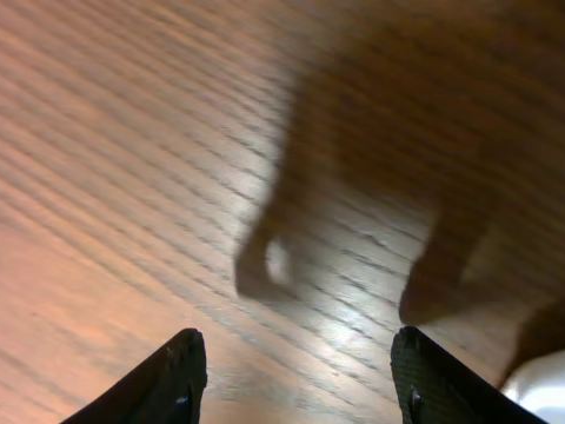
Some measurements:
Point (223, 247) further away than point (529, 164)? Write 1 for yes and 0 for no. 1
Which is farther out, point (93, 265) or point (480, 164)? point (93, 265)
Say which is nearer to the lens: point (73, 306) or point (0, 111). point (0, 111)
What is the direct line distance between point (220, 381) and point (0, 111)? [centimetres] 10.4
